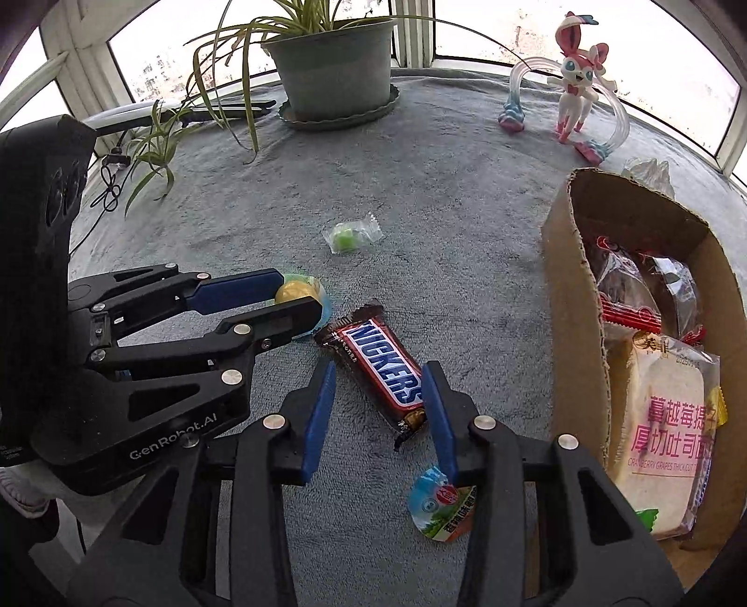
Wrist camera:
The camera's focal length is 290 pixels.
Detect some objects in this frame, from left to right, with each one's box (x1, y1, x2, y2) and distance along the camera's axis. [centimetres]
- green plant saucer: [279, 85, 399, 131]; 29.5 cm
- Snickers chocolate bar: [315, 301, 426, 450]; 13.8 cm
- clear plastic bag: [322, 213, 383, 254]; 18.2 cm
- green wrapped candy: [332, 229, 358, 252]; 18.3 cm

